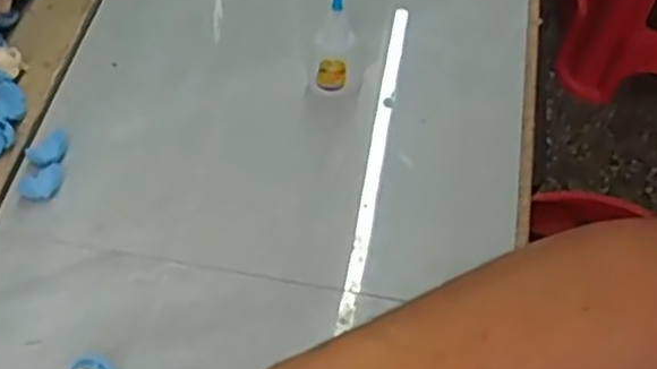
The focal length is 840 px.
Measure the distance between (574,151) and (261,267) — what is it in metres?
1.029

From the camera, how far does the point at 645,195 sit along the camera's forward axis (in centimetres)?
138.1

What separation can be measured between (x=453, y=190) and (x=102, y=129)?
0.753 ft

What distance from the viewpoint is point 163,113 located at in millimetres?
555

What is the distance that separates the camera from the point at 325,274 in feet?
1.604

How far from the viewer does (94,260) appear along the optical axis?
49.3 cm

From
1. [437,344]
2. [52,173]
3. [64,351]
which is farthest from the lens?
[52,173]

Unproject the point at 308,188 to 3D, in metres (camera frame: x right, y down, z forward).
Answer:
(-0.012, 0.002, 0.523)

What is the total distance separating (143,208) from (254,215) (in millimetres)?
68

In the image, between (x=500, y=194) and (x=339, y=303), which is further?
(x=500, y=194)

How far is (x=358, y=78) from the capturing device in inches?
21.62

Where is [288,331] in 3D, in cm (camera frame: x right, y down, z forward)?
(-2.3, 8.2, 47.5)

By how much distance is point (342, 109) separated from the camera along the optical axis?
0.557 meters

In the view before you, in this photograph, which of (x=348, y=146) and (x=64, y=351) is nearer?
(x=64, y=351)

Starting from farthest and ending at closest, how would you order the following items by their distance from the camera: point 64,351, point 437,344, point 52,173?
point 52,173, point 64,351, point 437,344

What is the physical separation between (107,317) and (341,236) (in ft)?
0.465

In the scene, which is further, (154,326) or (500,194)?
(500,194)

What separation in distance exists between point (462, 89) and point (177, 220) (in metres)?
0.211

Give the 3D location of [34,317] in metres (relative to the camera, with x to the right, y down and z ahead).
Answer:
(-0.165, 0.075, 0.471)

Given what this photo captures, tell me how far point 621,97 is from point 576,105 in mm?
74

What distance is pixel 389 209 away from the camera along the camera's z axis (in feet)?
1.657

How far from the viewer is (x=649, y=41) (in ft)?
4.537

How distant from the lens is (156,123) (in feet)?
1.803
